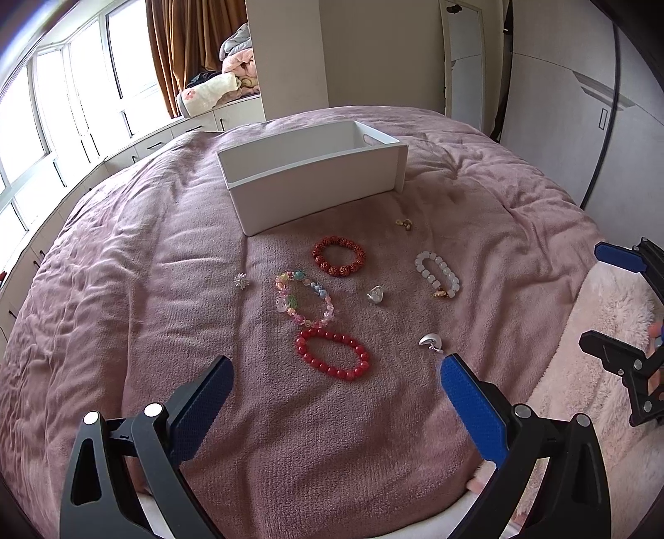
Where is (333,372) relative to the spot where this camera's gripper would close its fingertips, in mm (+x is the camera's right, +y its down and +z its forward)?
(-1, 54, 122)

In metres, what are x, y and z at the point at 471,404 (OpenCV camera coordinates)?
(0.053, 0.046, 0.081)

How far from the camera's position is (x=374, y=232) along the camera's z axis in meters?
0.377

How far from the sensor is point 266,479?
180 mm

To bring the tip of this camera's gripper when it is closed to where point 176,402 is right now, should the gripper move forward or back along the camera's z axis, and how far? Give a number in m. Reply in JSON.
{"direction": "back", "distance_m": 0.061}

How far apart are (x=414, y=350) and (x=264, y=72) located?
5.043 ft

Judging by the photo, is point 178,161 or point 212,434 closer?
point 212,434

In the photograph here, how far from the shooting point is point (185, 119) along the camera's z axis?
131.2cm

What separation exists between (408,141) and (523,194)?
329 millimetres

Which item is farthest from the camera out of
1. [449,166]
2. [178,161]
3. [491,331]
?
[178,161]

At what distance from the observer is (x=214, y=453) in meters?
0.190

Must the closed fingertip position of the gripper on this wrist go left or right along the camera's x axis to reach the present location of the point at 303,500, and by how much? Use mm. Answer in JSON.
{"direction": "left", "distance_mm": 28}

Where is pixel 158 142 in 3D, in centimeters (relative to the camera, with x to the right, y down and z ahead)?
(-133.7, -109.8, 136.0)

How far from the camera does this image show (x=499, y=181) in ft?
1.410

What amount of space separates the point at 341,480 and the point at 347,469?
1.2 centimetres

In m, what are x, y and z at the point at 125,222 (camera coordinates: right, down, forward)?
(-0.476, -0.144, 0.421)

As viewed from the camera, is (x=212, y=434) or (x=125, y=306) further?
(x=125, y=306)

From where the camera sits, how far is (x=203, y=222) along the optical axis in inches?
15.62

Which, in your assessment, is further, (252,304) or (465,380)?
(252,304)

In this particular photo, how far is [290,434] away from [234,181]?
43.8 cm

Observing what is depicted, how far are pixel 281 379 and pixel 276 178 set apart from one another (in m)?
0.258

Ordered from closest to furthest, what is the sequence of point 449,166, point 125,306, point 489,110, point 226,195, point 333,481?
point 333,481 < point 125,306 < point 226,195 < point 449,166 < point 489,110

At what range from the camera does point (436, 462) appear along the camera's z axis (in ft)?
0.619

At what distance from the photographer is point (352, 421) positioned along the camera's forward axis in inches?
8.77

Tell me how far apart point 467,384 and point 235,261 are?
1.093ft

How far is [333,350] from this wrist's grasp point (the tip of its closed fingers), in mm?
147

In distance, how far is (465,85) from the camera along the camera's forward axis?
1.211 metres
